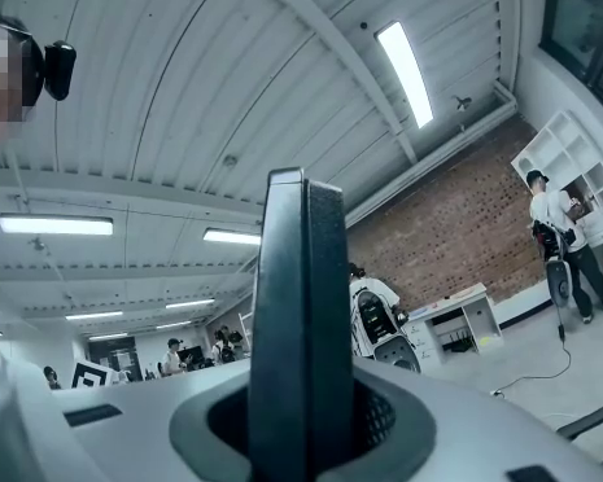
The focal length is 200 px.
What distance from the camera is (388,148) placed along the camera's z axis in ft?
8.236

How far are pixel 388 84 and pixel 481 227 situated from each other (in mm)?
2217

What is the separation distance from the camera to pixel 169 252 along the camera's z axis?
2854mm

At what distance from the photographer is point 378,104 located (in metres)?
1.620

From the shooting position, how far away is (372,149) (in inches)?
96.95

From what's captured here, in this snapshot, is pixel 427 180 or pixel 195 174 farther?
pixel 427 180

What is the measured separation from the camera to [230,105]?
1.422 meters

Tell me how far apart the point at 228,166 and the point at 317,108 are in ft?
3.461

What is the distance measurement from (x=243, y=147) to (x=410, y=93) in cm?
162.3

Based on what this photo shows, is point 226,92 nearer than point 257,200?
Yes

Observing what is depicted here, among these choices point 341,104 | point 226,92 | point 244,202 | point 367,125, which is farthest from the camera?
point 244,202

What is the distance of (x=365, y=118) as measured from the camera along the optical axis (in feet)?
6.437

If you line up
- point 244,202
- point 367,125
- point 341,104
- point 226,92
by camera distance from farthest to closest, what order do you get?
point 244,202 → point 367,125 → point 341,104 → point 226,92

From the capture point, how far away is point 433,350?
201.0 cm

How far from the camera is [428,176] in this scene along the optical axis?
106.65 inches

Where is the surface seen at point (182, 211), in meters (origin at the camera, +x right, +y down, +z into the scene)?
(-1.468, -0.377, 2.222)

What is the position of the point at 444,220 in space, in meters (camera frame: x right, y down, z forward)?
(2.115, -0.334, 2.525)

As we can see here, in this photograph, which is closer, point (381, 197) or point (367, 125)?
point (367, 125)

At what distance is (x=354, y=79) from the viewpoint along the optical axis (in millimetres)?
1511

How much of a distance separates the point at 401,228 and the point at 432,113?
70.12 inches

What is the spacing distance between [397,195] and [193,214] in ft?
10.097

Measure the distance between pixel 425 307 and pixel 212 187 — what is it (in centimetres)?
324.3

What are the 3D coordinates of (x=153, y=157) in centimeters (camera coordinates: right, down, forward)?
(-135.2, -78.8, 150.9)
